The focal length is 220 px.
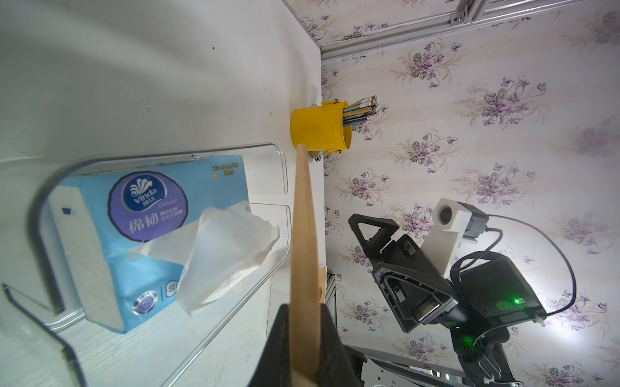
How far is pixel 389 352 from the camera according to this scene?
838mm

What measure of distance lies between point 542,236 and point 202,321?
877 mm

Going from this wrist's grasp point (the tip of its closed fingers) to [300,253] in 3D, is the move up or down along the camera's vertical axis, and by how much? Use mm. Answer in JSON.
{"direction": "up", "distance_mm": 25}

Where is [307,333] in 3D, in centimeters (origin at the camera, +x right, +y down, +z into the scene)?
(0.0, 4.4, 7.2)

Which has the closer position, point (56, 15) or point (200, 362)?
point (56, 15)

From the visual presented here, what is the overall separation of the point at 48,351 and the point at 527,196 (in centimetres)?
93.6

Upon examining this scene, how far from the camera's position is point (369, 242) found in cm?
33.7

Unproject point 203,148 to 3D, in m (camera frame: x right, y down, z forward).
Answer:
(-0.126, -0.049, 0.267)

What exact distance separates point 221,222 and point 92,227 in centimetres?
7.9

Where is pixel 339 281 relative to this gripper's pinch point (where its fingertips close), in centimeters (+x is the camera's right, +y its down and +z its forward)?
(13.3, 28.2, 75.6)

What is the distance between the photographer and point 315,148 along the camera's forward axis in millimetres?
489

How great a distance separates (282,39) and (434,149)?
20.86 inches

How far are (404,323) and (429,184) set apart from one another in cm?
53.8

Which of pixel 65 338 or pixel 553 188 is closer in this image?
pixel 65 338

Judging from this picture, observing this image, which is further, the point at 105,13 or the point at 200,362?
the point at 200,362

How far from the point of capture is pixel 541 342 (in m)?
0.669

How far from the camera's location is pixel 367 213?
2.548 ft

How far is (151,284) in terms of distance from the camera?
15.0 cm

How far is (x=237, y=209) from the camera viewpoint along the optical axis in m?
0.212

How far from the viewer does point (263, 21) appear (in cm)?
37.7

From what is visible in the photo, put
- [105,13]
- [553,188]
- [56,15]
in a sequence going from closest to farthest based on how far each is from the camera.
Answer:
[56,15]
[105,13]
[553,188]

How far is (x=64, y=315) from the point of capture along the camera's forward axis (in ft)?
0.518

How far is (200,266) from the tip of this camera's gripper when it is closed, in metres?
0.106

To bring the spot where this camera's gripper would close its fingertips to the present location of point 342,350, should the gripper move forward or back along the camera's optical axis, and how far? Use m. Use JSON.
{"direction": "back", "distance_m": 0.028}

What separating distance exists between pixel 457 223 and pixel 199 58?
1.182 feet

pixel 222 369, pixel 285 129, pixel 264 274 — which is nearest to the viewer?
pixel 222 369

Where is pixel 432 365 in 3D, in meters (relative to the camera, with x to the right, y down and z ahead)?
(0.458, 0.588, 0.780)
